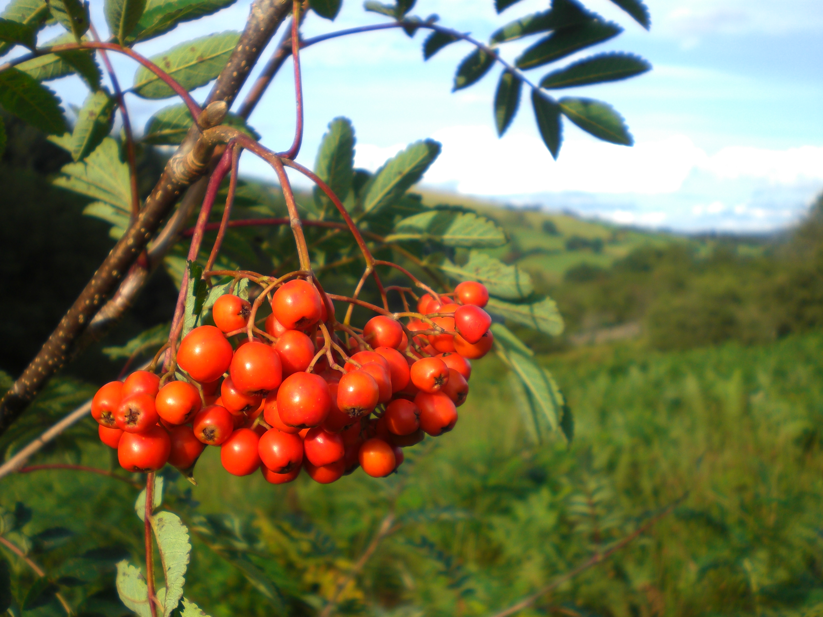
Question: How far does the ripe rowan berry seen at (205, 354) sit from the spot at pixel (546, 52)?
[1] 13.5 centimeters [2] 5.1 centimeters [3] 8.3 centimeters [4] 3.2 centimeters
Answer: 1

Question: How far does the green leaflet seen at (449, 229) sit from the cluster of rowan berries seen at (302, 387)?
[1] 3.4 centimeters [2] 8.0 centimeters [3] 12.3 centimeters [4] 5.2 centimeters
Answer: 2

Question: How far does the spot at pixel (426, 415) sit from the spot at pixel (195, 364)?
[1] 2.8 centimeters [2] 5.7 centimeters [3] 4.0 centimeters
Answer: 3

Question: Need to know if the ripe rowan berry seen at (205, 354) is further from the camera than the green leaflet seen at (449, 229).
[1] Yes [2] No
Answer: 2

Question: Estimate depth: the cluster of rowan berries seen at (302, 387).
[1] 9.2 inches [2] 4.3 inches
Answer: 2

